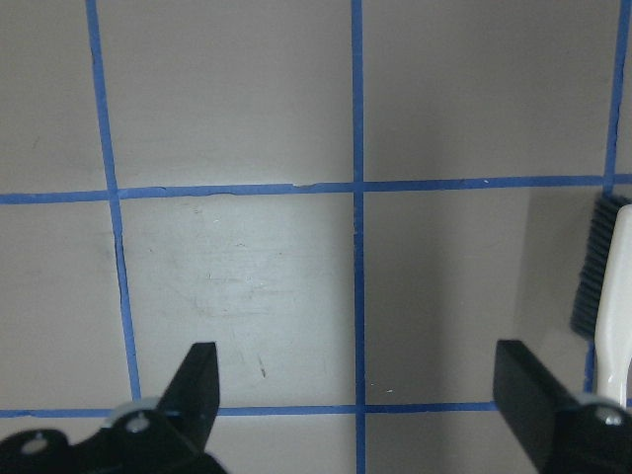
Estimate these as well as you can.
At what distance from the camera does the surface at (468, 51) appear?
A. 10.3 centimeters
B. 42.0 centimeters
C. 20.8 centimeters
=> B.
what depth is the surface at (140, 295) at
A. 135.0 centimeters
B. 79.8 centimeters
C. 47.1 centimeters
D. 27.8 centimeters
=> C.
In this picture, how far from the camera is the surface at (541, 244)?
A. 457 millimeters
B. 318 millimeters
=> A.
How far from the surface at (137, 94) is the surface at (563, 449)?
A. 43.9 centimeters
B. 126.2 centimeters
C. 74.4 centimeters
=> A.
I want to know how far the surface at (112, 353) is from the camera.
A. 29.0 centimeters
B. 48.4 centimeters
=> B.
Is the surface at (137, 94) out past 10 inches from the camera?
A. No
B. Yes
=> B.
